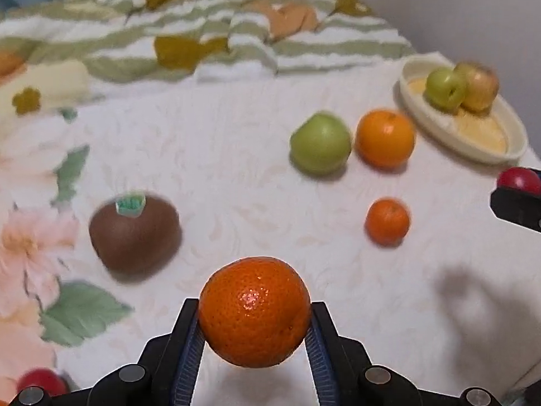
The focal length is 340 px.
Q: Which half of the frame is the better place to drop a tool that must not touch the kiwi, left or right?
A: Right.
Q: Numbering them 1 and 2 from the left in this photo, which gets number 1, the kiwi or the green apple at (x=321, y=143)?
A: The kiwi.
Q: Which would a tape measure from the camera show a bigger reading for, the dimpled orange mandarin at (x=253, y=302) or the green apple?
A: The green apple.
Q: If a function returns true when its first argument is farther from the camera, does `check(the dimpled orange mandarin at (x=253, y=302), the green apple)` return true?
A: No.
